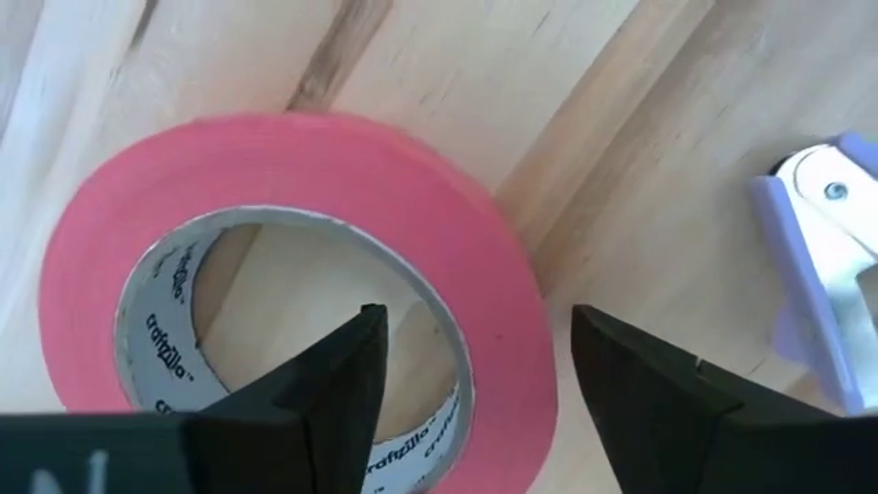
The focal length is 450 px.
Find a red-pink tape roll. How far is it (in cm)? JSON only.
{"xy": [287, 179], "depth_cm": 8.4}
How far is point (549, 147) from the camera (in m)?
0.103
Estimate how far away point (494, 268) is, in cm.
8.5
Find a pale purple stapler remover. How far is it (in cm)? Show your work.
Location: (823, 247)
Endpoints: (814, 146), (814, 369)
Span in pixels = 369 - 146 = 223 px
Physical span ≈ 4.8 cm
Distance from the camera = focal length * physical span / span in pixels = 450 * 4.8 / 223 = 9.7 cm
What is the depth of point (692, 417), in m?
0.063
